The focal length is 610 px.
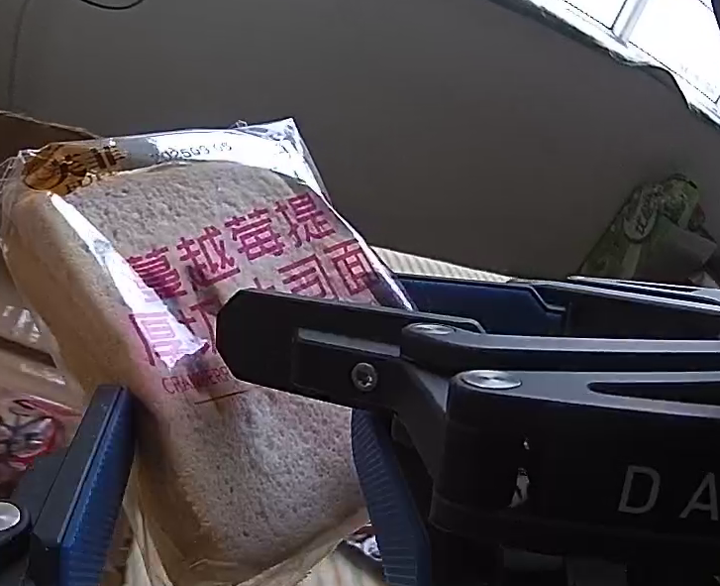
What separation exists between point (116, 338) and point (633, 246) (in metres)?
1.091

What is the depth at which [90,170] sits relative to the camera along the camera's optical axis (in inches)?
5.10

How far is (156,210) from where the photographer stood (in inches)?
5.22

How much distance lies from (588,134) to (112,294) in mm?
954

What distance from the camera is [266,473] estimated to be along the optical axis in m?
0.122

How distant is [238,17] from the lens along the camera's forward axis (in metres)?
0.658

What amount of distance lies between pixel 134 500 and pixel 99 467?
42mm

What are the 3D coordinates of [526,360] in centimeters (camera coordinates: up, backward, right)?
(-0.9, -8.0, 2.3)

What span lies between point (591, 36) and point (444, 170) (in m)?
0.313

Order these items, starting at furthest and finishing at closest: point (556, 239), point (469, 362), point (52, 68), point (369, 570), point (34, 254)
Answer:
point (556, 239) > point (52, 68) > point (369, 570) > point (34, 254) > point (469, 362)

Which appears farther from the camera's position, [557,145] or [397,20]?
[557,145]

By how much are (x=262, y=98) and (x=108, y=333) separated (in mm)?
672

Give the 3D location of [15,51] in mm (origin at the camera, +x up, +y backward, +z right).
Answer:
(285, -593, -399)

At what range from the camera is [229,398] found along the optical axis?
12.3 centimetres

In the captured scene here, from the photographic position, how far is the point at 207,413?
0.391ft

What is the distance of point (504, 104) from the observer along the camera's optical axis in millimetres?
847

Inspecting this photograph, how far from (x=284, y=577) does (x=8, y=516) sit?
71mm

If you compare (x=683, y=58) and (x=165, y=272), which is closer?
(x=165, y=272)

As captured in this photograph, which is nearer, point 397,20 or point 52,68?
point 52,68

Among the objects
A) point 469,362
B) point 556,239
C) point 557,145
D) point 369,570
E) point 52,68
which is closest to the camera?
point 469,362

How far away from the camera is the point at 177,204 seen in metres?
0.136

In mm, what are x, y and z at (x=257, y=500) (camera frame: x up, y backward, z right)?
(-42, -118, -19)

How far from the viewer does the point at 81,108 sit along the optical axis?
668 millimetres
